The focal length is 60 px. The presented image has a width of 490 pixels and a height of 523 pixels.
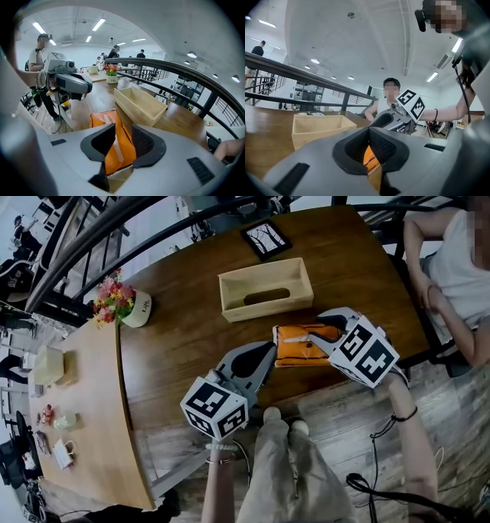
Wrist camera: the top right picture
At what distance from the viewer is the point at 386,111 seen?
0.24 meters

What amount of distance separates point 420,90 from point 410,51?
2.39 meters

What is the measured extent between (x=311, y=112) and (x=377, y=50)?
2.91 metres

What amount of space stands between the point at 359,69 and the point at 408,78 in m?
3.23

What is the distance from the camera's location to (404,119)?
0.16 metres

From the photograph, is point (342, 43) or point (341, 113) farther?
point (342, 43)

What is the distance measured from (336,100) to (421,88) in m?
6.75

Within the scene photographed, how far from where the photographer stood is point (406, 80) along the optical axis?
133.02 inches

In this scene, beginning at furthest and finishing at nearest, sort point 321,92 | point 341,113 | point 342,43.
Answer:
point 321,92
point 342,43
point 341,113

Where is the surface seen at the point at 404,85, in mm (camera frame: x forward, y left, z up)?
(3363, -2221, 736)

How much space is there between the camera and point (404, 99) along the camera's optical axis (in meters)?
0.18

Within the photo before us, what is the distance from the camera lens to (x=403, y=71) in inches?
118.81

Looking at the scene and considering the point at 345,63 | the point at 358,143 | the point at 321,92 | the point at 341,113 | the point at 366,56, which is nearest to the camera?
the point at 358,143

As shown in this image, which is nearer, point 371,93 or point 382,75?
point 382,75

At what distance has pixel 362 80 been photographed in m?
5.08

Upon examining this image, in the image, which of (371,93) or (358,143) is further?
(371,93)

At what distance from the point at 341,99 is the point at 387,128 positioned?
19.969ft

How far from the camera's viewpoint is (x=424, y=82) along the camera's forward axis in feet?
9.48

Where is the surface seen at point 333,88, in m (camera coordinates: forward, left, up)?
(0.491, 0.291, 0.083)

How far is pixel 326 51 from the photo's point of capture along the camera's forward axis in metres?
2.63

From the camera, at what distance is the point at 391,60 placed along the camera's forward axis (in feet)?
8.32

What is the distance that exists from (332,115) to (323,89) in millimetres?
6361

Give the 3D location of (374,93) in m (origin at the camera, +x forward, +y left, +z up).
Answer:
(5.341, -0.604, 0.428)
